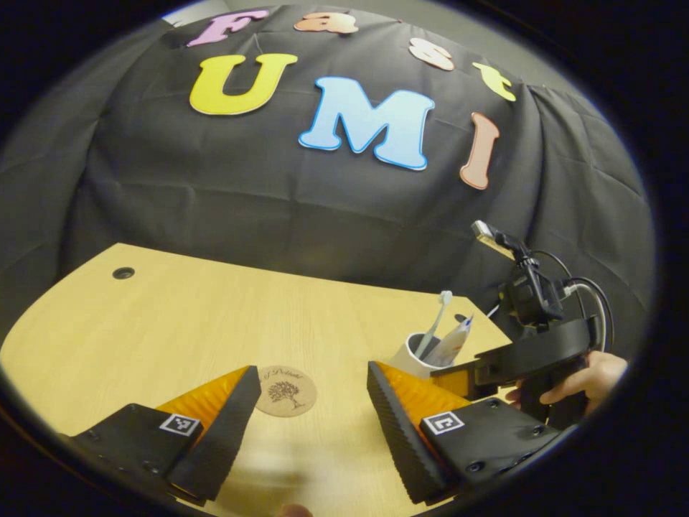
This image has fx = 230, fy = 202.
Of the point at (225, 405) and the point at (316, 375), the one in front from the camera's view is the point at (225, 405).
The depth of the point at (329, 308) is 53 cm.
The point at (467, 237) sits 80 cm from the camera.
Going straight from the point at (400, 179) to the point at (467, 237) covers 37 cm.
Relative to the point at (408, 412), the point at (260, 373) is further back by 20 cm.
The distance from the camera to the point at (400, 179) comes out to 70 cm.
